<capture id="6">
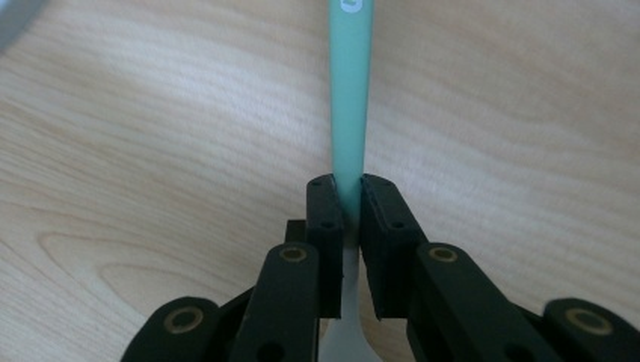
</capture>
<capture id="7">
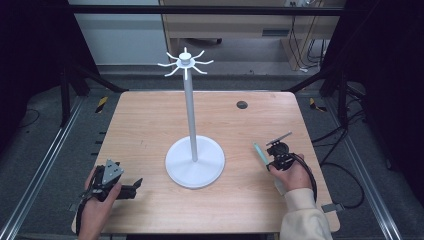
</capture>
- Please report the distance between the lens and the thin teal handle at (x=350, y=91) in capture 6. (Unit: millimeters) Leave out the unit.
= 81
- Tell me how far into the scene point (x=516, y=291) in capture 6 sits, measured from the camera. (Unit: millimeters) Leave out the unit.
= 133
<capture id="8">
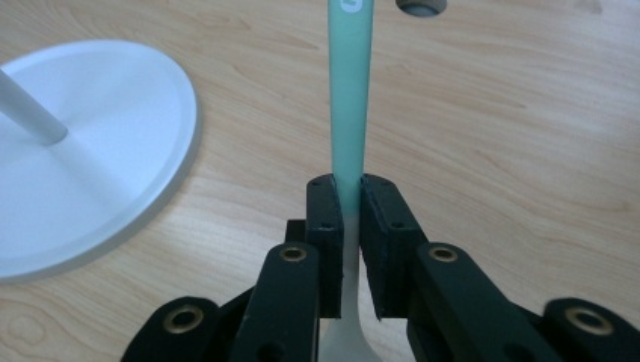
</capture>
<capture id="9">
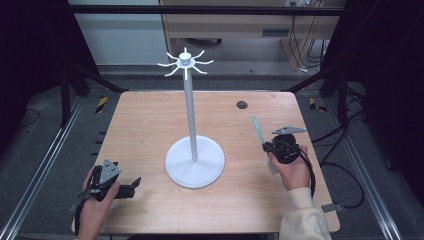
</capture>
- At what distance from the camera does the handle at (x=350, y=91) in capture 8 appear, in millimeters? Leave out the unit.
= 83
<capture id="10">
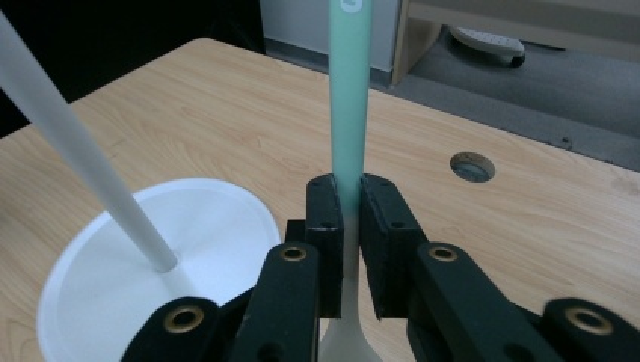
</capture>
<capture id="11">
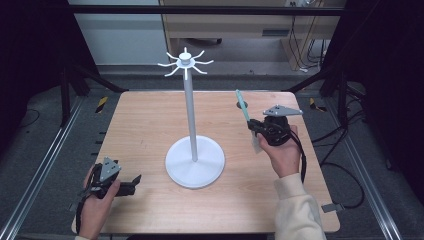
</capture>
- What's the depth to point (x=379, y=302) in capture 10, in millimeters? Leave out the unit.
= 82
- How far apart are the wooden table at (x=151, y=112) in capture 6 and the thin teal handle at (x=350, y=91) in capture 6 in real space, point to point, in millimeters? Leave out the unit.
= 97
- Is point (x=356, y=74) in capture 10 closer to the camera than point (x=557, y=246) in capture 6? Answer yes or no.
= yes
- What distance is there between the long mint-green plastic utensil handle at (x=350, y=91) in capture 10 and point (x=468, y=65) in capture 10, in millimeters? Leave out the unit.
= 1798
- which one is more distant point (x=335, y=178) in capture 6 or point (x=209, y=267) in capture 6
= point (x=209, y=267) in capture 6
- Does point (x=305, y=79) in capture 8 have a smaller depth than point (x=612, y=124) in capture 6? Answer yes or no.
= no
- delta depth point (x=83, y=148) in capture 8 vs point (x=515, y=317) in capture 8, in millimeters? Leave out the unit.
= 181
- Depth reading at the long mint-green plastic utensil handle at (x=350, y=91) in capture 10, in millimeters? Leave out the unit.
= 83
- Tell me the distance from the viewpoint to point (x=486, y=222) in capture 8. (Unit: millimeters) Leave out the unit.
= 209
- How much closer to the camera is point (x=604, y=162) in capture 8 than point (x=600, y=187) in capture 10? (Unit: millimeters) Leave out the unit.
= 122
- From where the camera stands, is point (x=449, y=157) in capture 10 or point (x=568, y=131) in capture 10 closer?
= point (x=449, y=157) in capture 10
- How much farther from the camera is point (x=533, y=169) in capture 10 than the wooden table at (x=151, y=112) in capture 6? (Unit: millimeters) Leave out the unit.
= 233
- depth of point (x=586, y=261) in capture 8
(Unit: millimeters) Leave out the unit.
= 195
